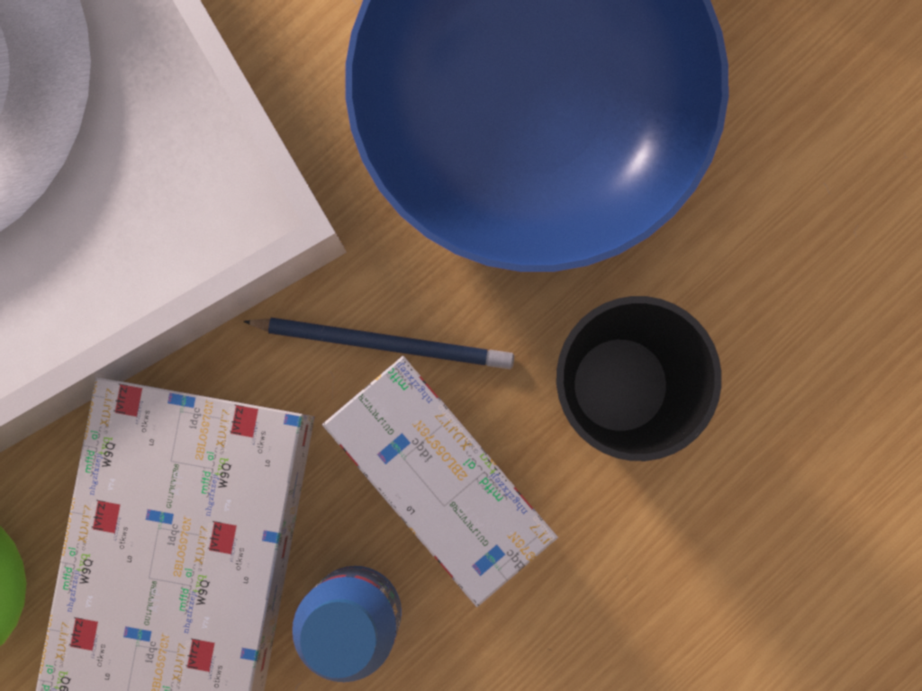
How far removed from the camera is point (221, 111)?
81.6 cm

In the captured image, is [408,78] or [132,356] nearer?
[132,356]

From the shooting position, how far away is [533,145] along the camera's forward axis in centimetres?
81.4

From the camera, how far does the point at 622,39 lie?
32.02 inches

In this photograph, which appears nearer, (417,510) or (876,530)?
(417,510)

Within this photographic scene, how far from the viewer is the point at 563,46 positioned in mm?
817

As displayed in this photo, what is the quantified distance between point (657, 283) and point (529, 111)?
0.100 m

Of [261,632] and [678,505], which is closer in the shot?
[261,632]

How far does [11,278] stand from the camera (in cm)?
81.2

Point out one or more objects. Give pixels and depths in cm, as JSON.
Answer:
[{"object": "box", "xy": [439, 481], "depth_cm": 63.8}, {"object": "pen", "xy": [384, 342], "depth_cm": 80.5}]

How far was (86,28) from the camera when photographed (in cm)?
80.2

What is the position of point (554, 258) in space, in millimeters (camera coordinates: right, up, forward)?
(42, 39, 780)

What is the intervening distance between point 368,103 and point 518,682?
0.898 ft

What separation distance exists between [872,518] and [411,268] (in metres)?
0.243

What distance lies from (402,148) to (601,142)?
94 millimetres

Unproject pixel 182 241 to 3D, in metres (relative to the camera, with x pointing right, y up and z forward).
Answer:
(-0.130, 0.048, 0.813)

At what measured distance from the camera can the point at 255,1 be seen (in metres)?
0.822

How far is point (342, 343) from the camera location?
2.649ft
